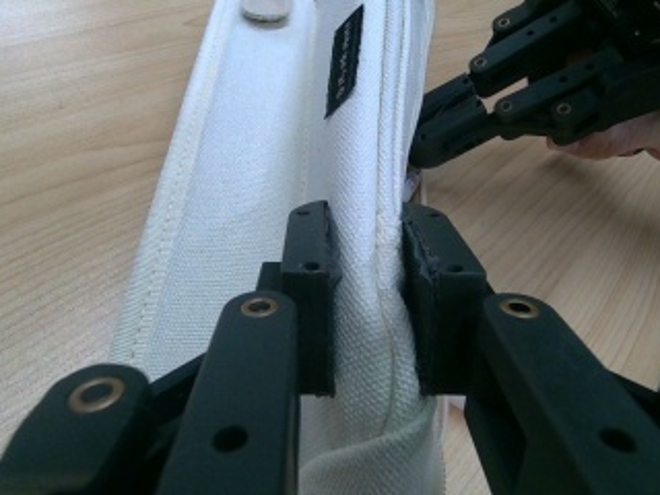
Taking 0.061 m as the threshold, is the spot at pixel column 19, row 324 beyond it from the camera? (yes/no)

yes

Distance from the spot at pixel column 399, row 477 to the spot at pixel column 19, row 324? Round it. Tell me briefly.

About 0.13 m apart.

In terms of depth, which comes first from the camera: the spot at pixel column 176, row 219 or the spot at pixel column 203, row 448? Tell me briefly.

The spot at pixel column 203, row 448, by the look of it.

